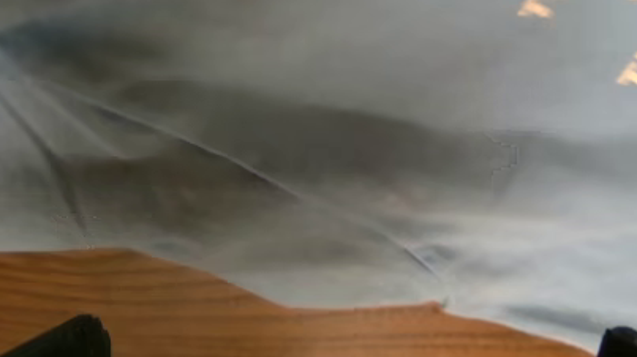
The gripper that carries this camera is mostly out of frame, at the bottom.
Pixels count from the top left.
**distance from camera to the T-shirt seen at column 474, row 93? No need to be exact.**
158 mm

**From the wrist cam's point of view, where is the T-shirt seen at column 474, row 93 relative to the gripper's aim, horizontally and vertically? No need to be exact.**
37 mm to the right, 22 mm up

